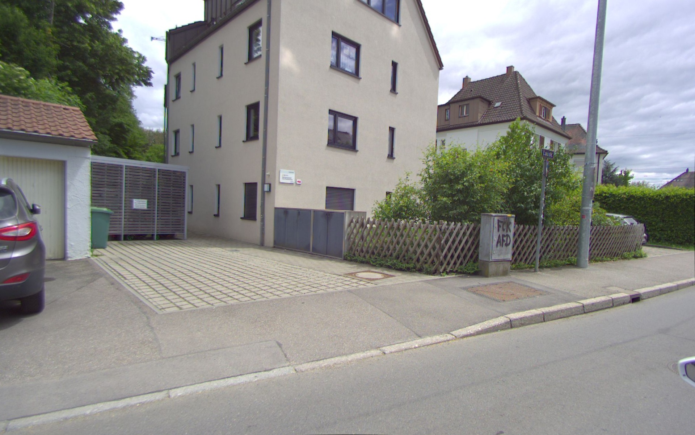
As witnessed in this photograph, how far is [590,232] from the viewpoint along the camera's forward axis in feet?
35.8

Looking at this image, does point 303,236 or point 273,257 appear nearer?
point 273,257

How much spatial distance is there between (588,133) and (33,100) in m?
14.2

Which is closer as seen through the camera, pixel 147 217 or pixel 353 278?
pixel 353 278

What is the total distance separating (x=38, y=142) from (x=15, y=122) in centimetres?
51

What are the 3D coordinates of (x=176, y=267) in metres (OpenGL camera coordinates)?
(-3.62, -0.95, -7.43)

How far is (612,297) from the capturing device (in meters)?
6.83

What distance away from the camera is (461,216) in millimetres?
8274

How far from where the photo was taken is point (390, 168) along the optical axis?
16043 mm

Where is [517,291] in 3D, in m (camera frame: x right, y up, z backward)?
(3.03, -1.25, -6.48)

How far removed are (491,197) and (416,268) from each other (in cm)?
247

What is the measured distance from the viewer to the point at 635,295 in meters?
7.42

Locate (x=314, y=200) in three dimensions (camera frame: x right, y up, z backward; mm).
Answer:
(-1332, 682, -13067)

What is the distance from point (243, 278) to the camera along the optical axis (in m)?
6.59

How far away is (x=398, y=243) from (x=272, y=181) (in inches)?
213

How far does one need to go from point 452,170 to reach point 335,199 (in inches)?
252

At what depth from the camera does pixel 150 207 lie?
11.9 m

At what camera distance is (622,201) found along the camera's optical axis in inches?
727

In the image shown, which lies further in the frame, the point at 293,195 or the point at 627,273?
the point at 293,195

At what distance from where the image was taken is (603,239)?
36.4 feet

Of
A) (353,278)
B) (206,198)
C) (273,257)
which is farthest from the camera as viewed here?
(206,198)

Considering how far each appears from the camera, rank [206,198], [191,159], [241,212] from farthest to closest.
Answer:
[191,159], [206,198], [241,212]

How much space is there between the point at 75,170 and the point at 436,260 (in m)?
8.04
